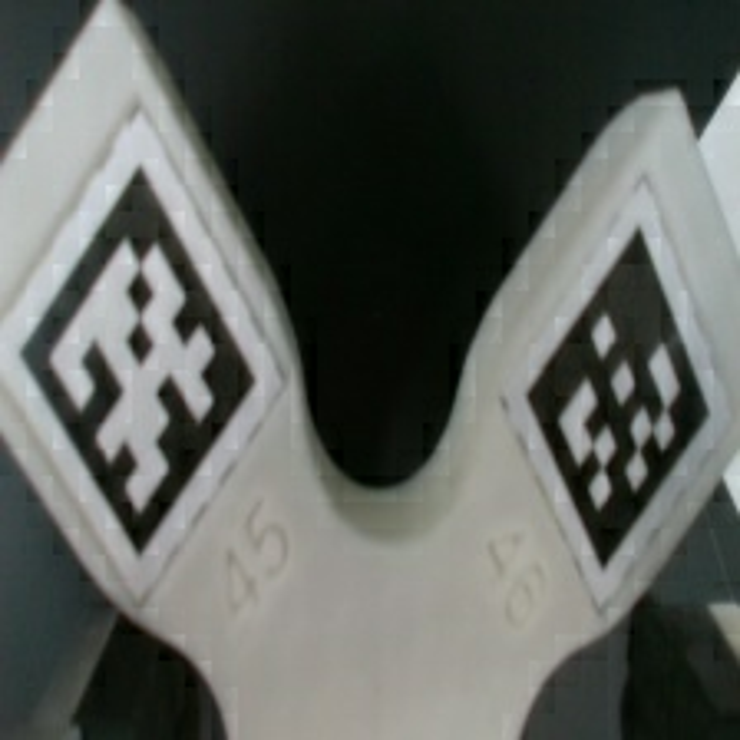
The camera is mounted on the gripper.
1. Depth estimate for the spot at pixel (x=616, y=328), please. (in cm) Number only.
7
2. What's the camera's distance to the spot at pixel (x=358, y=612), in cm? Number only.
7
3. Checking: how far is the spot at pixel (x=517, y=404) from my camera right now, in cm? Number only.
7
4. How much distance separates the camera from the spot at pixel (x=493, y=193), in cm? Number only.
11
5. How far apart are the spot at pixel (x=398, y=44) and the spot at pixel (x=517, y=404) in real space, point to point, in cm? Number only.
5
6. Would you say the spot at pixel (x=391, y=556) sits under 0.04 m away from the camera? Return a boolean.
False
